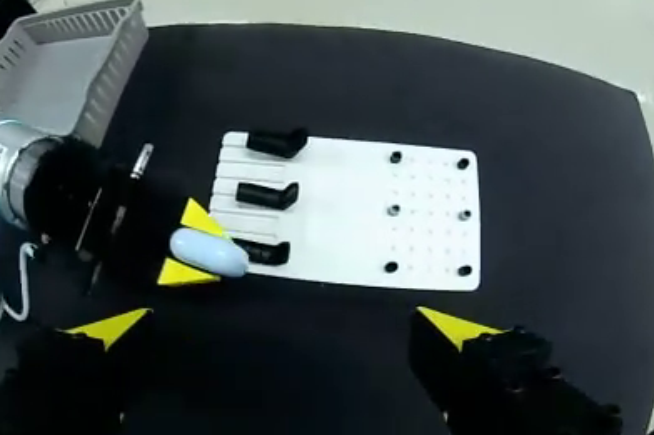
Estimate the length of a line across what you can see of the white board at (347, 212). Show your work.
Physical span ≈ 15.5 cm
Edges: (342, 282), (353, 141)
Span in pixels = √((353 − 342)² + (282 − 141)²) = 141 px
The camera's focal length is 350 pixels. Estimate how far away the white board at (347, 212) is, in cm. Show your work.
Distance = focal length × physical span ÷ span in pixels = 350 × 15.5 ÷ 141 = 38.5 cm
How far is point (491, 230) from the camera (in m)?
0.347
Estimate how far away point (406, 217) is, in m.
0.357
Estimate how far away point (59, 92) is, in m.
0.488
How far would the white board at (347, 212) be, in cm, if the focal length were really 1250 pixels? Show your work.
Distance = focal length × physical span ÷ span in pixels = 1250 × 15.5 ÷ 141 = 137.4 cm
